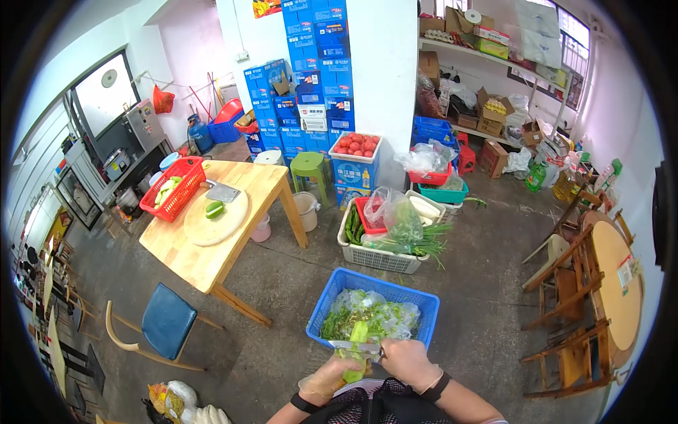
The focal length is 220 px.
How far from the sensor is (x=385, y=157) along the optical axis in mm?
1509

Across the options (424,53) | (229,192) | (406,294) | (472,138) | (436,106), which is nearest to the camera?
(229,192)

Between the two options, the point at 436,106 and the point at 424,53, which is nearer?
the point at 424,53

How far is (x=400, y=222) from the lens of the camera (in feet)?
3.97

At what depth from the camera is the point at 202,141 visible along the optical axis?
184.5 cm

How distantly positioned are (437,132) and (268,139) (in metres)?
1.31

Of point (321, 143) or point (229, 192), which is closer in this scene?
point (229, 192)

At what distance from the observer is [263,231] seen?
145.0 centimetres

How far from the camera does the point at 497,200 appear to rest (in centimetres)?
178.0

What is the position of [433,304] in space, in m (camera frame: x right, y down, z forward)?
(0.501, 0.469, 1.015)

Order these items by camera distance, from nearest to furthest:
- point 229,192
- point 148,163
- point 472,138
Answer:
point 229,192
point 148,163
point 472,138

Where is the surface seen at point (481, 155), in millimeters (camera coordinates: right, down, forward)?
(1516, -648, 1890)

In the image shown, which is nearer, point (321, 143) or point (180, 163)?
point (180, 163)

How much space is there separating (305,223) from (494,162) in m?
1.96

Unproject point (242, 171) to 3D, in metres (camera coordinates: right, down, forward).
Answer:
(-0.508, -0.238, 1.049)

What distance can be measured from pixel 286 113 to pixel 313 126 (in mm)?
227

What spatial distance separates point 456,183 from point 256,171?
1.28m

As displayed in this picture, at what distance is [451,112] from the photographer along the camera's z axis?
6.208 feet

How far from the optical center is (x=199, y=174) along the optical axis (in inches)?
37.26

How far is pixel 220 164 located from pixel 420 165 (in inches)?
47.06

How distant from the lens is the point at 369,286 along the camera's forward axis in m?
1.12

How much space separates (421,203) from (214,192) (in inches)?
47.38

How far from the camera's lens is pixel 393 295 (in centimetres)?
112.5
